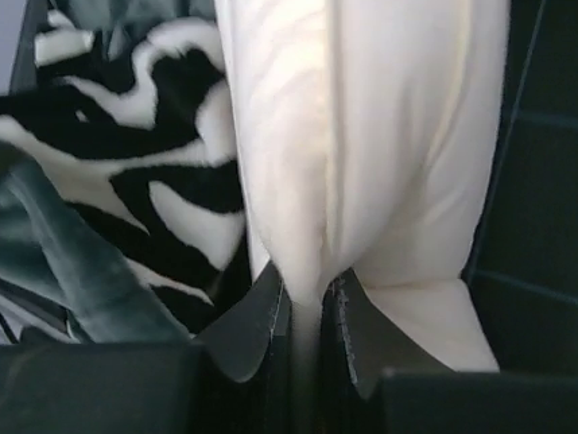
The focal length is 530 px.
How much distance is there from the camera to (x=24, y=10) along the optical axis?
0.709 m

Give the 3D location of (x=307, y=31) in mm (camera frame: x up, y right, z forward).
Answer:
(46, 5, 129)

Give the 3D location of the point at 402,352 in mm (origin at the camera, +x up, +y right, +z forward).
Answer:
(-20, 17, 80)

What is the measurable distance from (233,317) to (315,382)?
24 mm

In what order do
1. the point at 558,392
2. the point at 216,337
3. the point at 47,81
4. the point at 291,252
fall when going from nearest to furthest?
the point at 558,392 < the point at 216,337 < the point at 291,252 < the point at 47,81

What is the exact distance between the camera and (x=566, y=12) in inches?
12.69

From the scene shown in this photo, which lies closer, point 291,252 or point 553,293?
point 291,252

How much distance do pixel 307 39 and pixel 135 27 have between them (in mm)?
489

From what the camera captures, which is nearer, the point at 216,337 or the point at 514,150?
the point at 216,337

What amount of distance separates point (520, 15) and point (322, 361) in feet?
1.048

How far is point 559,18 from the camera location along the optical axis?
1.065 feet

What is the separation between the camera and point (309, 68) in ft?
0.420

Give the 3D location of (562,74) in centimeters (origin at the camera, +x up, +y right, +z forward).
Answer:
(9.0, 17.4, 32.2)

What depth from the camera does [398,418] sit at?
0.038 metres

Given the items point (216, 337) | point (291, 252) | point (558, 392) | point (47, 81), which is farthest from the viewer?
point (47, 81)

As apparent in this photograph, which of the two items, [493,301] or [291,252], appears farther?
[493,301]

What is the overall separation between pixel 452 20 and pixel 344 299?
0.079m

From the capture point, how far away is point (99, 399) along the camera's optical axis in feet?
0.109

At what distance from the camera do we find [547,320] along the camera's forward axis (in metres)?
0.323

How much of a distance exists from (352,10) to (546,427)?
0.381ft

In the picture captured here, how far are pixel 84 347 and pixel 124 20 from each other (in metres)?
0.612

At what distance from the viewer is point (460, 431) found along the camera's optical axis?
3.1 cm

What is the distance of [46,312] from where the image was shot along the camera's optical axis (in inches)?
24.90
